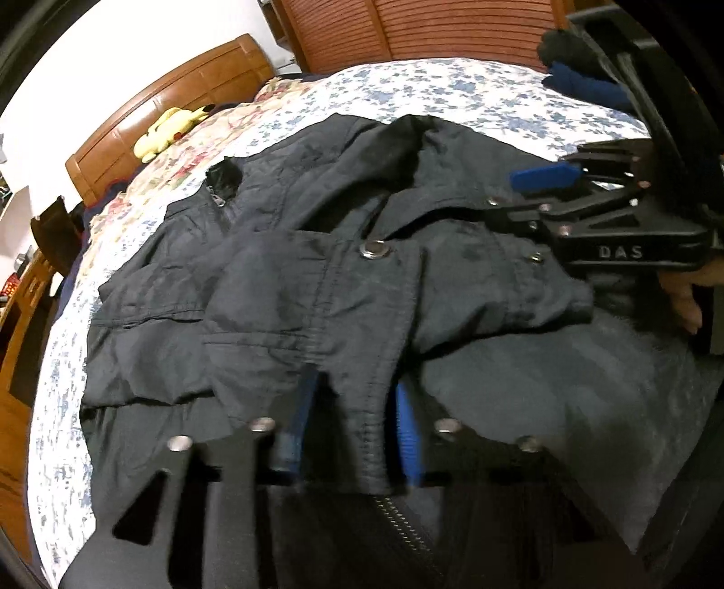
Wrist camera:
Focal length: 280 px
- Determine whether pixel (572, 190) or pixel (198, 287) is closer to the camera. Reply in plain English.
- That would be pixel (572, 190).
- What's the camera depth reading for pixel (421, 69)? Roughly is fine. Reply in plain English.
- Looks like 44 centimeters.
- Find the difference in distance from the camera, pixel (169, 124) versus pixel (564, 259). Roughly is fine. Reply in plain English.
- I'd say 93 centimeters.
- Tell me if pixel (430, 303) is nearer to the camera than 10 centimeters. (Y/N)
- N
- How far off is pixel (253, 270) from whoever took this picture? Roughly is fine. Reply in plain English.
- 16 centimeters from the camera.
